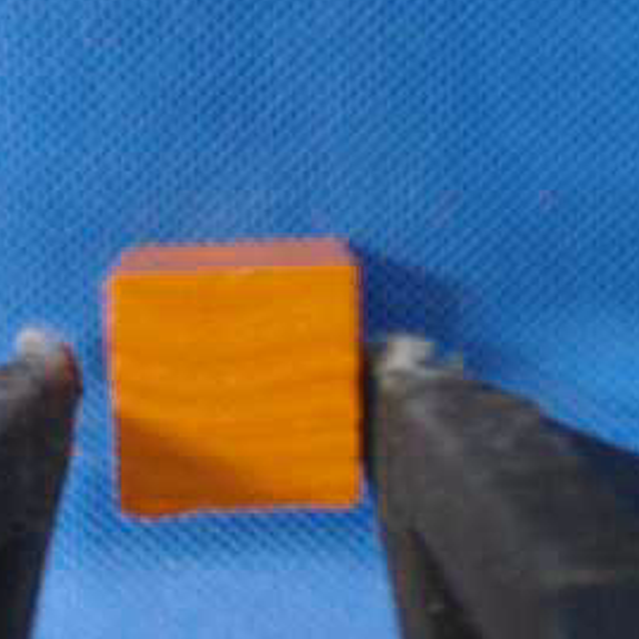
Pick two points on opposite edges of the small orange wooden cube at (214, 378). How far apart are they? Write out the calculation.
Physical size ≈ 2.7 cm
Edge pixels: (109, 384), (363, 371)
Size in the image = sqrt((363 - 109)^2 + (384 - 371)^2) = 254 px
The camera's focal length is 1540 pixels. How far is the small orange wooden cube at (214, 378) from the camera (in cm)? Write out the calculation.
Distance from the camera = focal length * physical size / size in the image = 1540 * 2.7 / 254 = 16.4 cm
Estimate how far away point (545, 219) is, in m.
0.175
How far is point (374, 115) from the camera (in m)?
0.173
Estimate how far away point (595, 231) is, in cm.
17.5
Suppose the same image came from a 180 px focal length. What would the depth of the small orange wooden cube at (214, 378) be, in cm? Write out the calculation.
Distance from the camera = focal length * physical size / size in the image = 180 * 2.7 / 254 = 1.9 cm
